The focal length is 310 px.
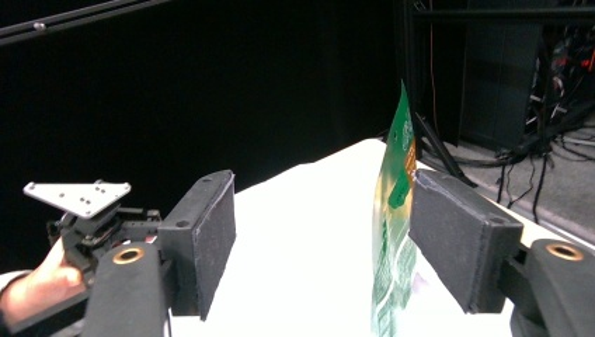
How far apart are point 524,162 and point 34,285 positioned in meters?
1.858

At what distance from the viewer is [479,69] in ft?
4.742

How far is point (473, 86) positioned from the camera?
150.3 centimetres

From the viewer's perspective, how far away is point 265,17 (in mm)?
1126

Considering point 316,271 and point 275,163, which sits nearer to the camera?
point 316,271

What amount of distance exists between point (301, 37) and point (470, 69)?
2.853 ft

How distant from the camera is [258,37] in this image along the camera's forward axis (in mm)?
1144

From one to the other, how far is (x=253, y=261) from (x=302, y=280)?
81 millimetres

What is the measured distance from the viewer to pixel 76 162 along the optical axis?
1015 millimetres

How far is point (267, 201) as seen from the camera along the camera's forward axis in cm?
53.6

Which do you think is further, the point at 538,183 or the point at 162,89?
the point at 538,183

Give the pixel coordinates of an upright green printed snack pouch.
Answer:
(392, 232)

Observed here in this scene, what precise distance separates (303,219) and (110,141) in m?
0.877

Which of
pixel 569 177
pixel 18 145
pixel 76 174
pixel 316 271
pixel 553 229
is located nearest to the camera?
pixel 316 271

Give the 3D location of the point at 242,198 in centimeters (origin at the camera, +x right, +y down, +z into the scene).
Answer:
(-9.9, 5.3, 55.6)

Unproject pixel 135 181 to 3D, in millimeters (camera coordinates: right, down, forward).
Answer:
(-601, 47, 1133)

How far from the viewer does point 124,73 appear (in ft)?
3.223

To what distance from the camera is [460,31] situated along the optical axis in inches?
53.96
